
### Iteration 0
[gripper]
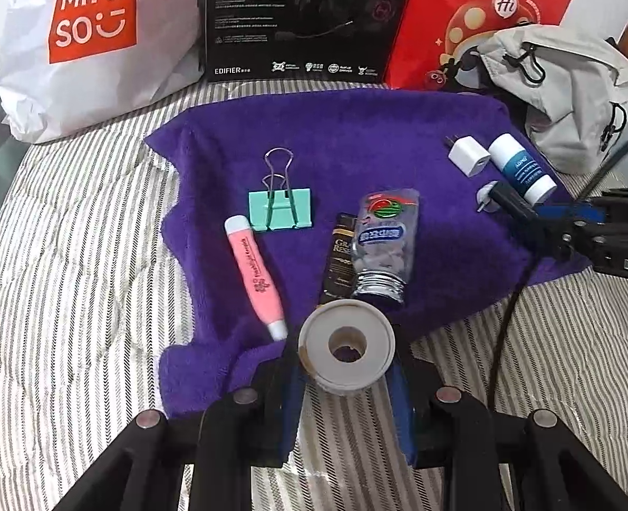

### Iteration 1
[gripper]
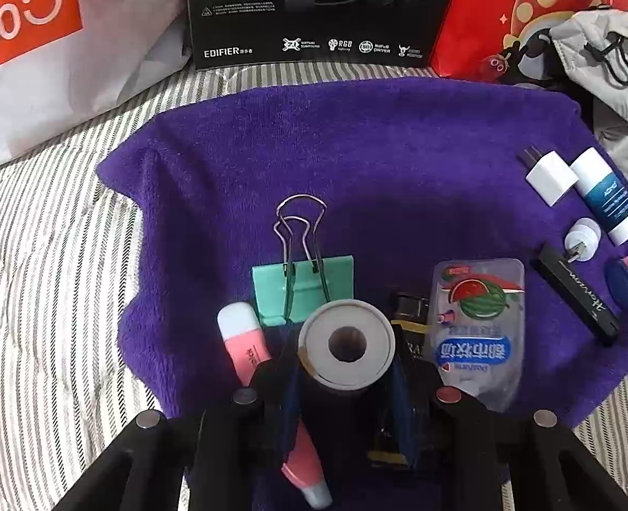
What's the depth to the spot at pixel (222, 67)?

230mm

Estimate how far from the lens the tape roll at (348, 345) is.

107mm

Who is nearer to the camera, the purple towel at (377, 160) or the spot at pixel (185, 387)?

The spot at pixel (185, 387)

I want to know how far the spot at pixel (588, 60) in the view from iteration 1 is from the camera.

159mm

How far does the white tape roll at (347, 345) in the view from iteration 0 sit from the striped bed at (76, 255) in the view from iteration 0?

216mm

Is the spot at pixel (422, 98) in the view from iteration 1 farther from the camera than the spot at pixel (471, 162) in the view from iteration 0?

Nope

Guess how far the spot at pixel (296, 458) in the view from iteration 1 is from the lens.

100mm

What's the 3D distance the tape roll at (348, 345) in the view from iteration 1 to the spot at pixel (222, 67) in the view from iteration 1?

241mm

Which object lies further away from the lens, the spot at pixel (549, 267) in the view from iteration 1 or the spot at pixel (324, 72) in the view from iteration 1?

The spot at pixel (324, 72) in the view from iteration 1

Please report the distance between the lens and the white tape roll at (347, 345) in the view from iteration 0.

106mm

